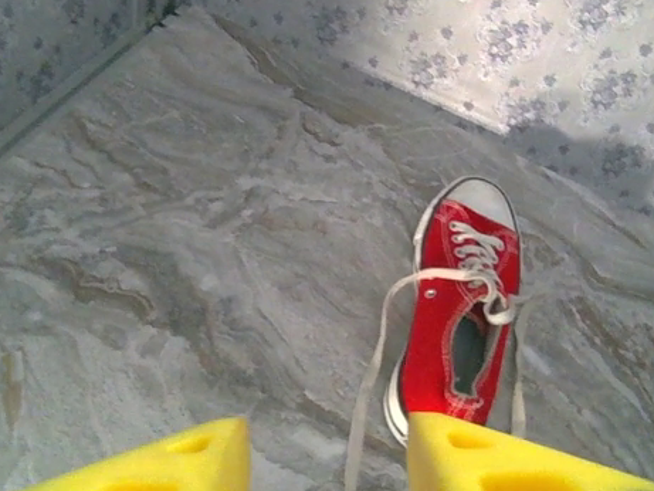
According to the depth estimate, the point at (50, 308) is fourteen inches from the camera.
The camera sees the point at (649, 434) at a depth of seventeen inches.
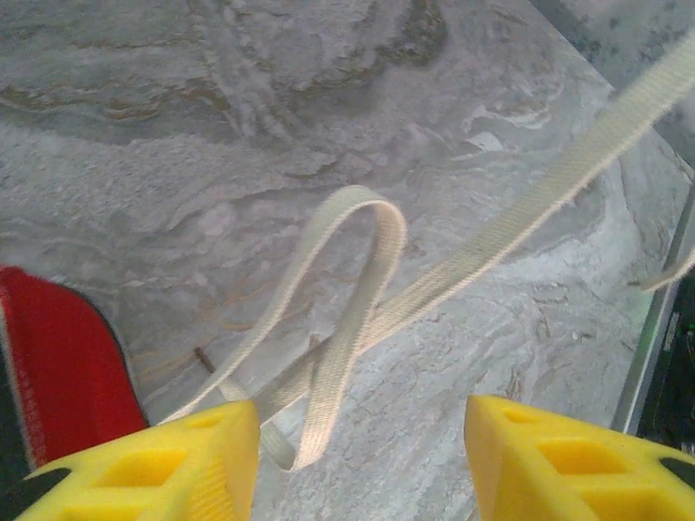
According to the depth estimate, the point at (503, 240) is four inches from the camera.
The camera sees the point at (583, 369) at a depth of twelve inches.
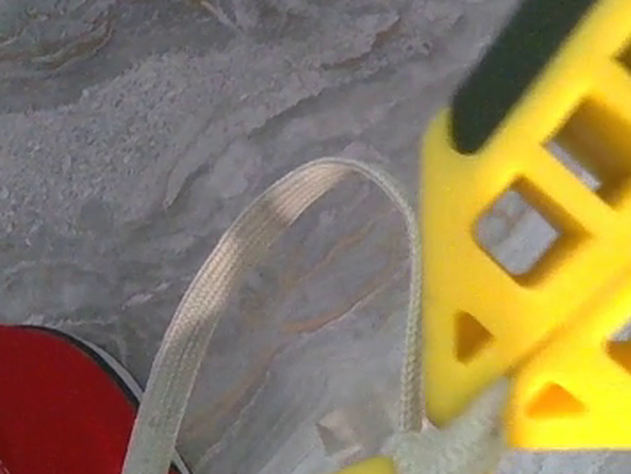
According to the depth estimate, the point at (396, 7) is eleven inches from the camera.
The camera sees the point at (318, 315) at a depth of nine inches.
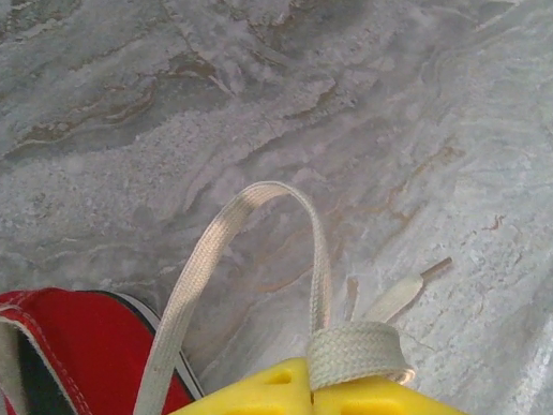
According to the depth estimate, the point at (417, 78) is ten inches from the camera.
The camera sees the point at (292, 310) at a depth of eight inches.
